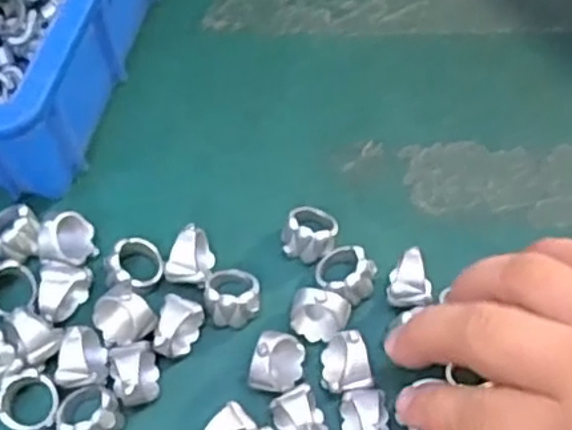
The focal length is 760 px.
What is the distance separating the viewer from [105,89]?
33.0 cm

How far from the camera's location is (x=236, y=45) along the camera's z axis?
35.2 cm

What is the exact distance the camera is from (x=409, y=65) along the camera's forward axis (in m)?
0.35

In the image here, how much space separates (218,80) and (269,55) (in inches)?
1.05

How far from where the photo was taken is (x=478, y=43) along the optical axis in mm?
349

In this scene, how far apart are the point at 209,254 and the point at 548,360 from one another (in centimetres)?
14.0

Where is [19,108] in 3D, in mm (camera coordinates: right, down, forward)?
(-87, -35, 253)

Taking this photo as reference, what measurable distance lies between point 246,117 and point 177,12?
0.07 metres

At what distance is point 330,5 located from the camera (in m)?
0.36

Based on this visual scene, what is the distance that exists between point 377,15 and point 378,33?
1.1 centimetres

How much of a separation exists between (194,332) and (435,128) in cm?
13.6

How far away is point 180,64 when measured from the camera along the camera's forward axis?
0.35 metres

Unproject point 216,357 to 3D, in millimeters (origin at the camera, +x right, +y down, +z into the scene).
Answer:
(-26, 54, 288)

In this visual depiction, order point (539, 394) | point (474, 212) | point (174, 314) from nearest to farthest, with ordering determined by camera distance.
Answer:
point (539, 394), point (174, 314), point (474, 212)

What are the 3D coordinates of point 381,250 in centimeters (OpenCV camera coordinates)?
(3.8, 1.4, 30.3)

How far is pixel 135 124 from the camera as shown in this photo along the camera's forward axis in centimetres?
33.2

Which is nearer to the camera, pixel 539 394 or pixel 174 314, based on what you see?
pixel 539 394

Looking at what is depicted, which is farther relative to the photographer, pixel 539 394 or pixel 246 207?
pixel 246 207

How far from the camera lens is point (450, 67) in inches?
13.57

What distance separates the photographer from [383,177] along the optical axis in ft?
1.05

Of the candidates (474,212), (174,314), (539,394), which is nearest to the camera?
(539,394)

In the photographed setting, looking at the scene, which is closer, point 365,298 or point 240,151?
point 365,298

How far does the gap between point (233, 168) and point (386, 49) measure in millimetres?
92
